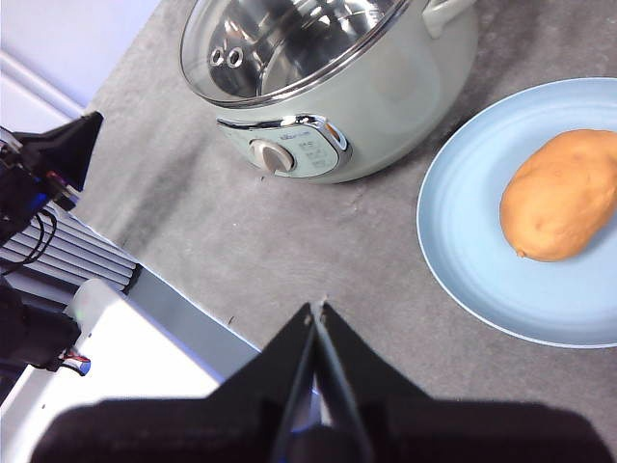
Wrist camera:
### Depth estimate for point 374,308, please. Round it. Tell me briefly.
It's roughly 35 centimetres from the lens.

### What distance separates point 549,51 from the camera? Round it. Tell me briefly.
Estimated at 37 centimetres.

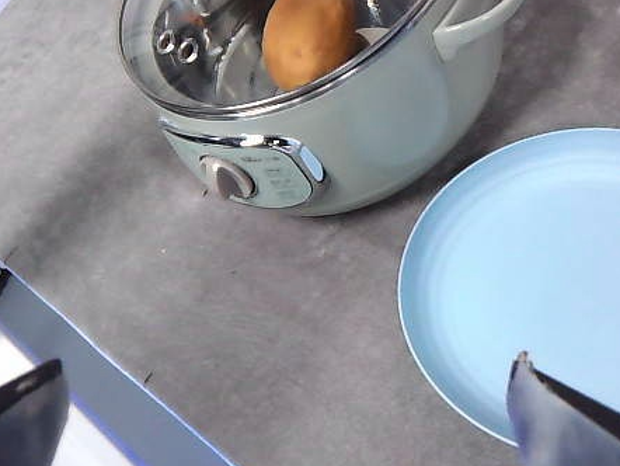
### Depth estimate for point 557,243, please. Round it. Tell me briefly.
It's roughly 39 centimetres from the lens.

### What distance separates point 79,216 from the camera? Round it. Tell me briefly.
Estimated at 57 centimetres.

